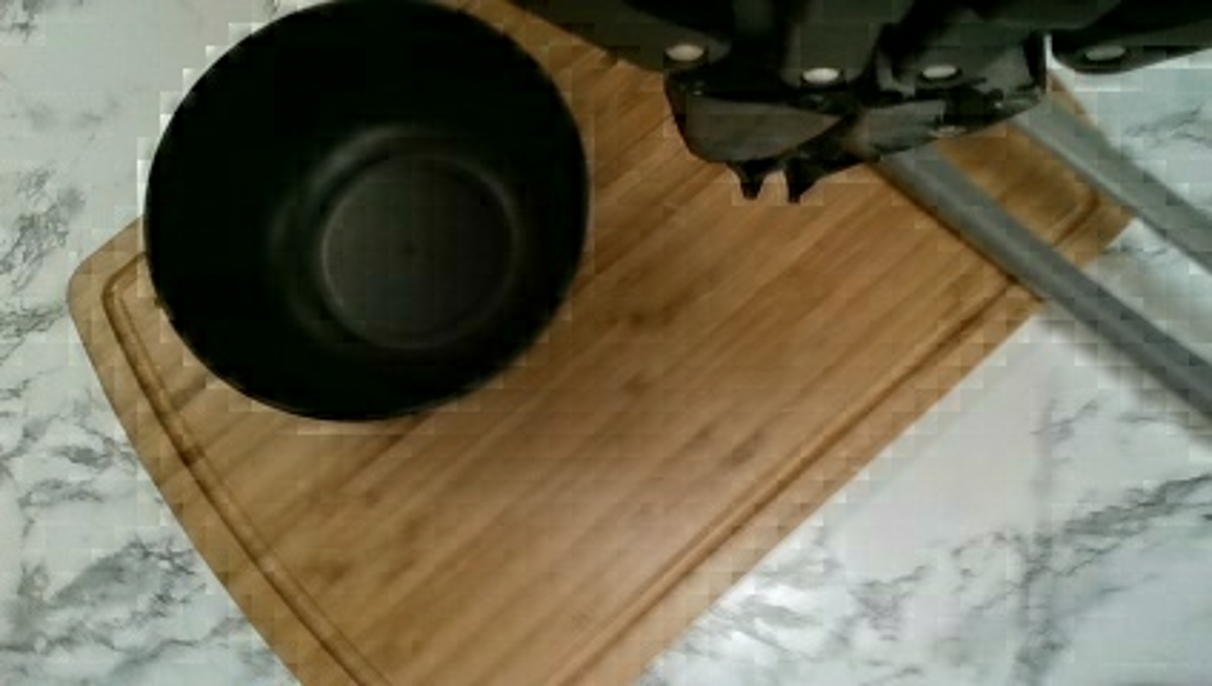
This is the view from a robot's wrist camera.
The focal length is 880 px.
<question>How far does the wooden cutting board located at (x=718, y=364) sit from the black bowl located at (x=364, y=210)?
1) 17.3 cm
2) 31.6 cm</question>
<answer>1) 17.3 cm</answer>
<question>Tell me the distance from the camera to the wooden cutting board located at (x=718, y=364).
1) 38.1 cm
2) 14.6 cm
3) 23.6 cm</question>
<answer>1) 38.1 cm</answer>
